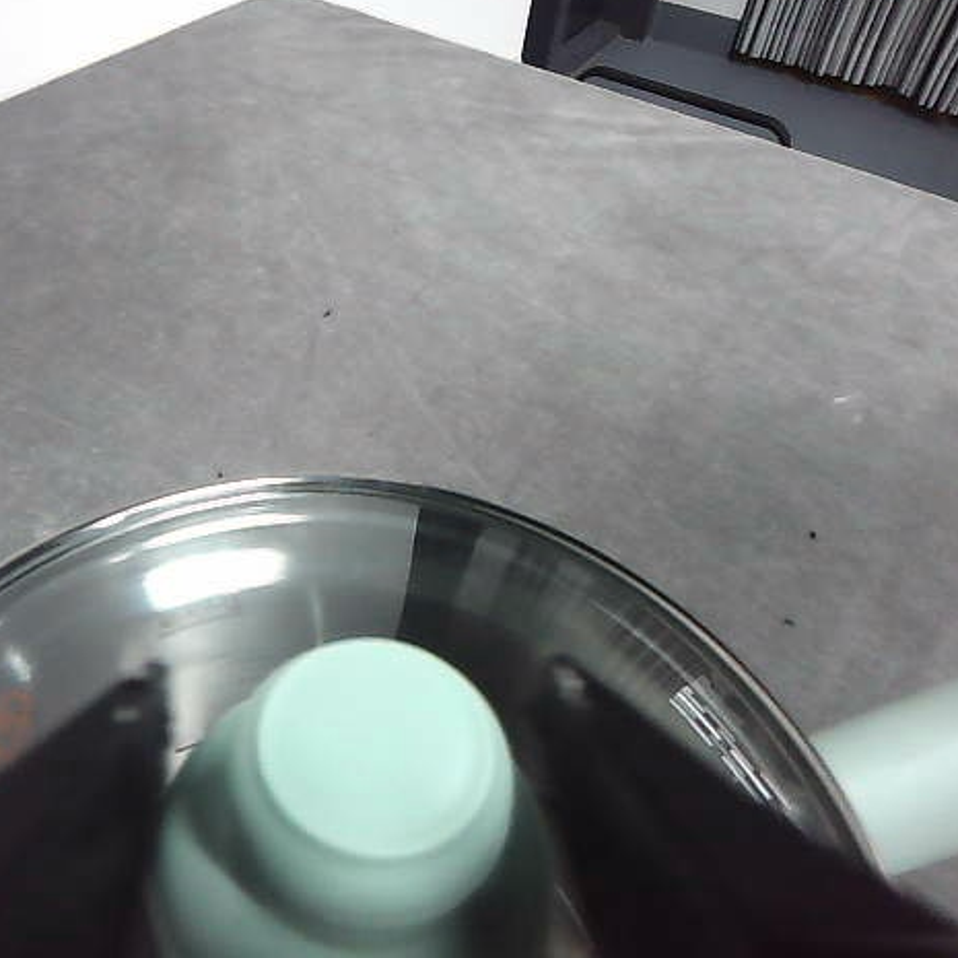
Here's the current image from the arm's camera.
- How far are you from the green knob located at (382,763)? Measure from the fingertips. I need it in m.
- 0.030 m
